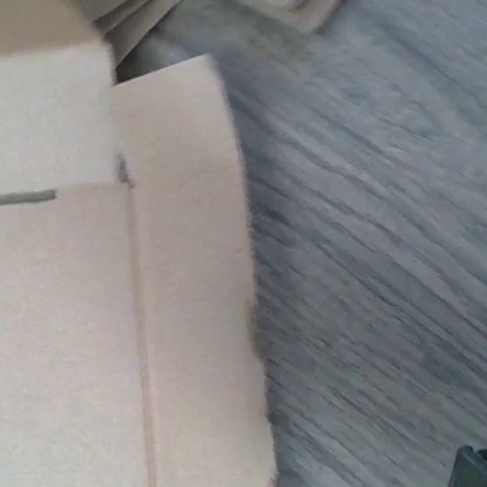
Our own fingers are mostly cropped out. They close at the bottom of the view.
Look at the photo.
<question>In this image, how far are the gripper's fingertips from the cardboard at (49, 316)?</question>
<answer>152mm</answer>
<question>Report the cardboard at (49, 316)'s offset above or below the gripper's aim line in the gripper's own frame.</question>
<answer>42mm down</answer>
